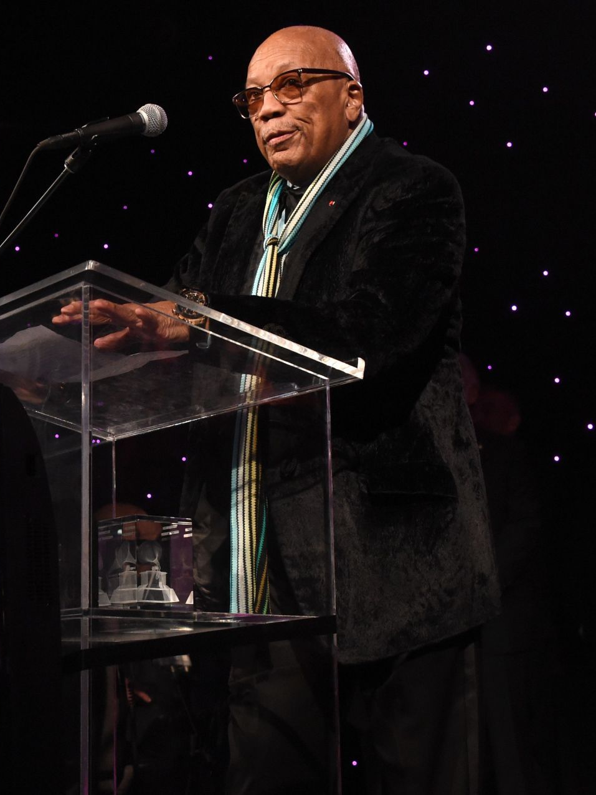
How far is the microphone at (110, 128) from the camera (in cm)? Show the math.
Opposite edges: (38, 150), (162, 108)
True size across the view: about 19.9 cm
Size in the image = sqrt((162 - 38)^2 + (150 - 108)^2) = 131 px
Focal length: about 990 px
Distance = focal length * true size / size in the image = 990 * 19.9 / 131 = 150.4 cm
